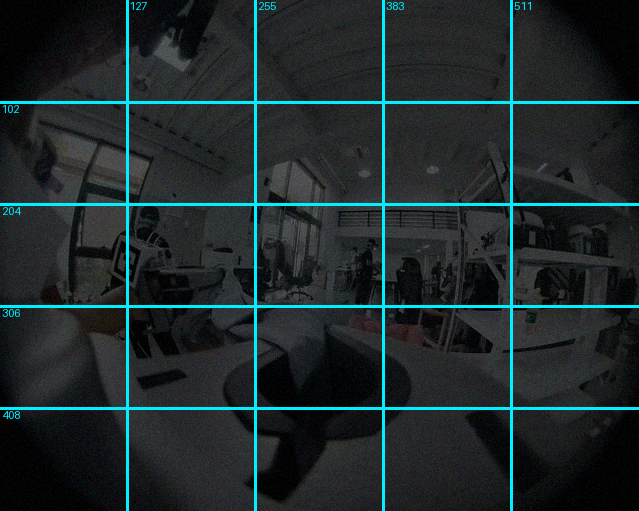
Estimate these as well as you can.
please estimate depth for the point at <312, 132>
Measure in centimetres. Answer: 140 centimeters
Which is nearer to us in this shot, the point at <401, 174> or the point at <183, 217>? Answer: The point at <183, 217>
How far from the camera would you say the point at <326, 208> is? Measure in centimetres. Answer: 659 centimeters
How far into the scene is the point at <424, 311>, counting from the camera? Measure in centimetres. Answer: 123 centimeters
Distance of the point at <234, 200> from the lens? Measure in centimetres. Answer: 271 centimeters
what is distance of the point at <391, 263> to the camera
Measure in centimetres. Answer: 746 centimeters
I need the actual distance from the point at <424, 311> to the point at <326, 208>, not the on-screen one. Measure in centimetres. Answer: 601 centimeters
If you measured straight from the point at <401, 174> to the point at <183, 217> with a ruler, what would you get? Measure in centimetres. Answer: 811 centimeters
